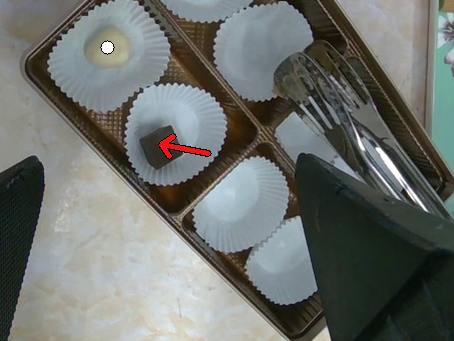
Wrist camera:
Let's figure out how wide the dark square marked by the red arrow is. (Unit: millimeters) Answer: 28
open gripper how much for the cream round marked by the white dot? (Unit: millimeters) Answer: 31
